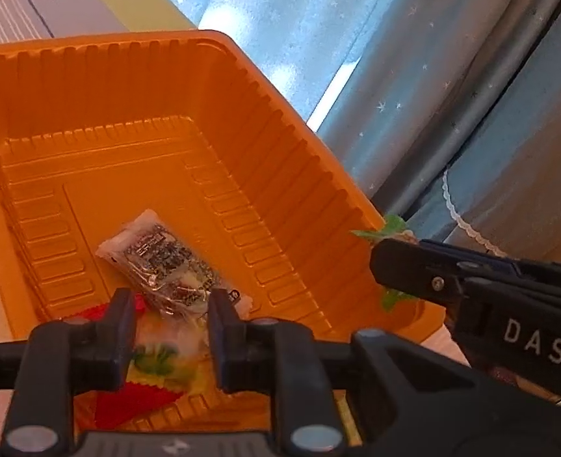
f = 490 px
Between the surface at column 166, row 127 and the surface at column 422, row 204, the nearer to the camera turns out to be the surface at column 166, row 127.
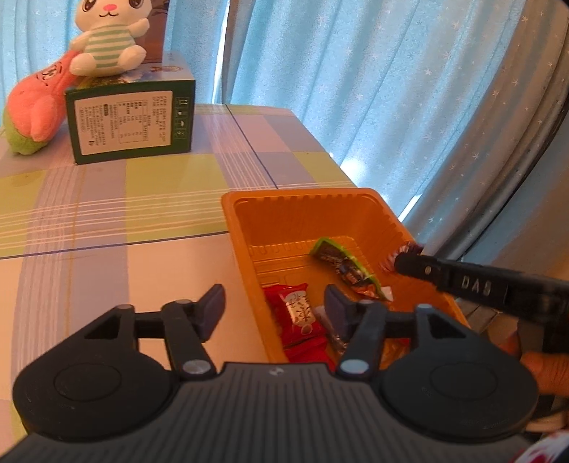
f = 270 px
Between the surface at column 259, row 137 and the surface at column 121, row 189, the nearer to the camera turns out to be the surface at column 121, row 189.
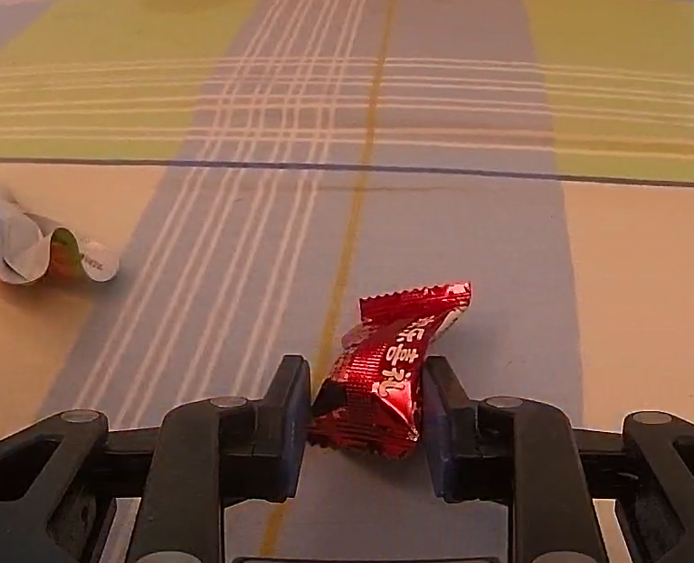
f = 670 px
Between the surface at column 160, row 3 and the surface at column 442, row 211, the nearer to the camera turns out to be the surface at column 442, row 211.
